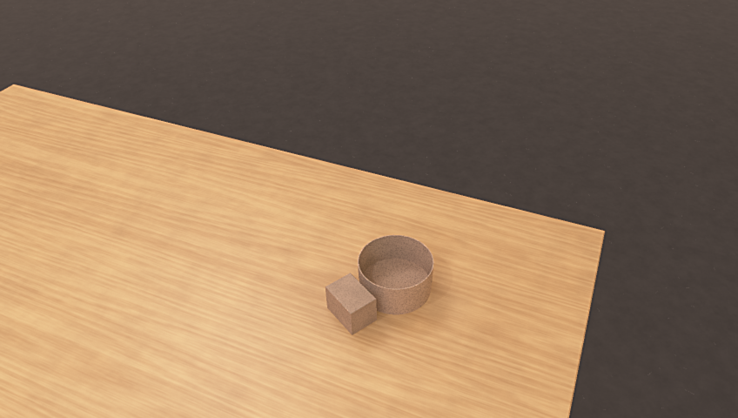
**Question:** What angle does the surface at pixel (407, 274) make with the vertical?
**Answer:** Roughly 90°.

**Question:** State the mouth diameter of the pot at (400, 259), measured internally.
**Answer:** Roughly 12 cm.

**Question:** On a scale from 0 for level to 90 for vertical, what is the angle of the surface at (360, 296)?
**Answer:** Roughly 0°.

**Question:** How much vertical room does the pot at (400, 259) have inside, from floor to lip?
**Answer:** Roughly 5 cm.

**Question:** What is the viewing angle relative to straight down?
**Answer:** Roughly 49°.

